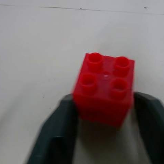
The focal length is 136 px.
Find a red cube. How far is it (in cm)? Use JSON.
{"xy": [104, 88], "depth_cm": 7.5}
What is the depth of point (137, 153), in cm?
8.1
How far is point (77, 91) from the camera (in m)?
0.07
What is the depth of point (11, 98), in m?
0.11
